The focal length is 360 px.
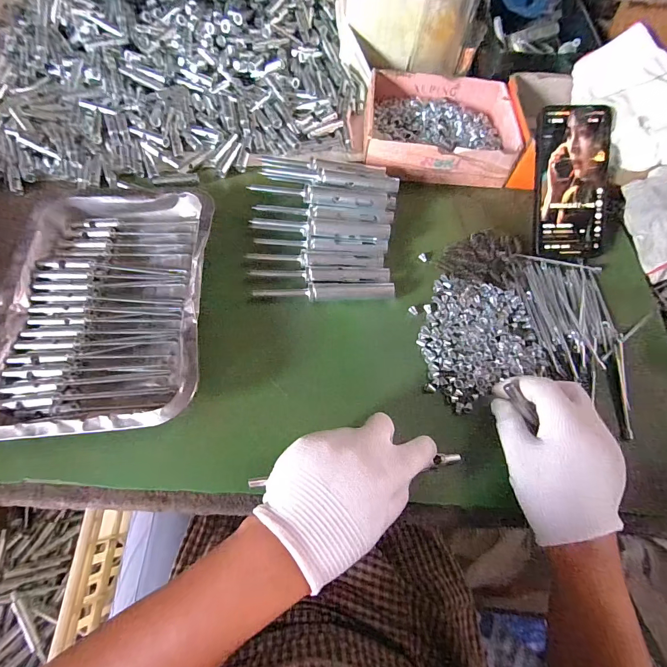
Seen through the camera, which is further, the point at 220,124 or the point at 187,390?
the point at 220,124

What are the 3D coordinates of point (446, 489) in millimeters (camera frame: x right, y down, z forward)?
(96, 132, 303)

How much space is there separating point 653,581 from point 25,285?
77.6 centimetres

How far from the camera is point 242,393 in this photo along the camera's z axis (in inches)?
12.71

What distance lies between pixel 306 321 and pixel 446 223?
0.202m

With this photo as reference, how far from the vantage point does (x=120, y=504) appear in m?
0.291

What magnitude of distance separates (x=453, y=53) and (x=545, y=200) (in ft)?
0.751

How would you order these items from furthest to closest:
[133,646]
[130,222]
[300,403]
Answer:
1. [130,222]
2. [300,403]
3. [133,646]

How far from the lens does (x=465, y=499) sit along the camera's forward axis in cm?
30.2

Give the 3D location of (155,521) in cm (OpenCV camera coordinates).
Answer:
(-20.0, 21.0, 40.3)

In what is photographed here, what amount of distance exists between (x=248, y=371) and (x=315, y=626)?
0.253 meters

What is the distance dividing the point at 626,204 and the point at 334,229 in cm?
31.8

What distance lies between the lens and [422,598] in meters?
0.364

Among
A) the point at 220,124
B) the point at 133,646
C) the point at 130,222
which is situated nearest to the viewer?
the point at 133,646

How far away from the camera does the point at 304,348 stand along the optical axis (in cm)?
34.9

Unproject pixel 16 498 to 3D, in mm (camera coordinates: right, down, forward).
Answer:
(-258, 135, 292)

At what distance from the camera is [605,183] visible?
1.272ft

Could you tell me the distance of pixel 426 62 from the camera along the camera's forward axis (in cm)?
46.0

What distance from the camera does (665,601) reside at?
432 mm

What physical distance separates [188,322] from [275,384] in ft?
0.312

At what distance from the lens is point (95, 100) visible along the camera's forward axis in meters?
0.461

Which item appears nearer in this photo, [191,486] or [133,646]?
[133,646]

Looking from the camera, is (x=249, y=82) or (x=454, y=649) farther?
(x=249, y=82)
